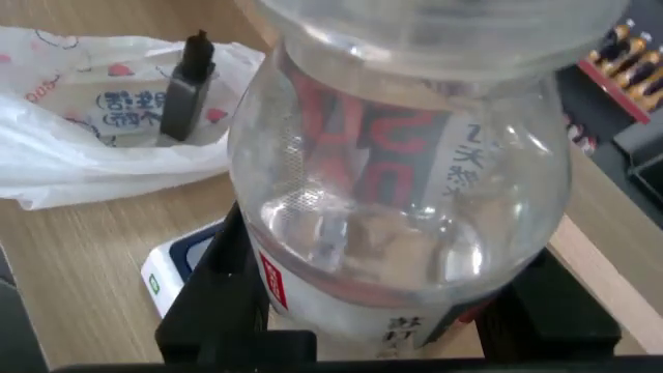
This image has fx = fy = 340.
(1) What distance separates the spot at (137, 325) from the spot at (155, 93) (mm)? Digits only.
Solution: 305
(2) What distance is the spot at (31, 315) from the camera at (mm)? Digits only.
Solution: 278
(3) i need the depth for the spot at (179, 106)
I need it in mm. Digits only.
Solution: 407
(4) Tell me the distance between the camera and the spot at (47, 195). I need it in mm. Digits only.
Solution: 316
(5) What's the as-the-crow-flies distance from the spot at (33, 262) to the spot at (47, 195) (mm)? Digits only.
Solution: 63
(6) Can you tell how far the spot at (642, 320) is from the camera (mm)? Digits only.
Solution: 239
